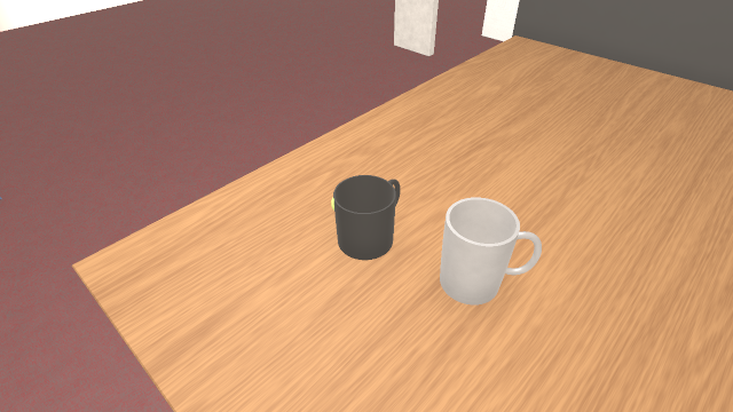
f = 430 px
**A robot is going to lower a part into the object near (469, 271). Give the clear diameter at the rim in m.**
0.09 metres.

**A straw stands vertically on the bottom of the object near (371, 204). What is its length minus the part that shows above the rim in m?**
0.10 metres.

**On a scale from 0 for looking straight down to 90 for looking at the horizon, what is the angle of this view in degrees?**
50°.

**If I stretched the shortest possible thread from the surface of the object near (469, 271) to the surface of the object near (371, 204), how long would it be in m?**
0.09 metres.

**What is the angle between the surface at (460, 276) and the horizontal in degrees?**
88°.

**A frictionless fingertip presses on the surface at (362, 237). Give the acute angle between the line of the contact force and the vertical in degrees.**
89°.

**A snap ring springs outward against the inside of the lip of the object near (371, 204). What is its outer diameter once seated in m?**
0.09 metres.

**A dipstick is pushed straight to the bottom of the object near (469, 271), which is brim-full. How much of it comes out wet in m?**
0.12 metres.

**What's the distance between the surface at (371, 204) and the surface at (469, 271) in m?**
0.22 metres.

